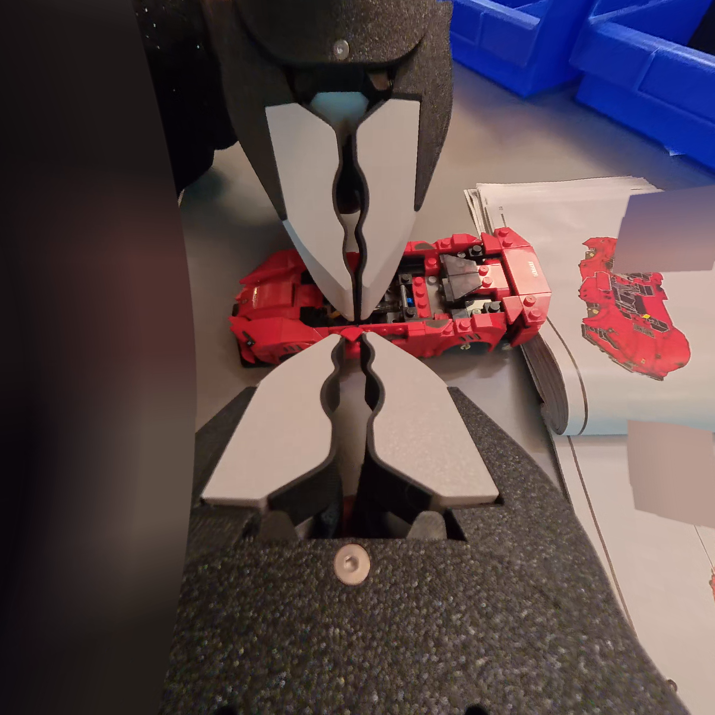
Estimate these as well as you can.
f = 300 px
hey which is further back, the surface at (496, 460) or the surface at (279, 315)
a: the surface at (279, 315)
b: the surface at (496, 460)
a
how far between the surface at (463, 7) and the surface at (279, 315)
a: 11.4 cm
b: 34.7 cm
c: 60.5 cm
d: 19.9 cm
b
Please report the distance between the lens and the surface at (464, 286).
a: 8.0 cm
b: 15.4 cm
b
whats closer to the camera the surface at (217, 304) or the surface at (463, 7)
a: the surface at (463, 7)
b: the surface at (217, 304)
b
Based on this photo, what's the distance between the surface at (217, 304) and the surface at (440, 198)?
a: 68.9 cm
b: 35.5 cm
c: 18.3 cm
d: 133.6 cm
c
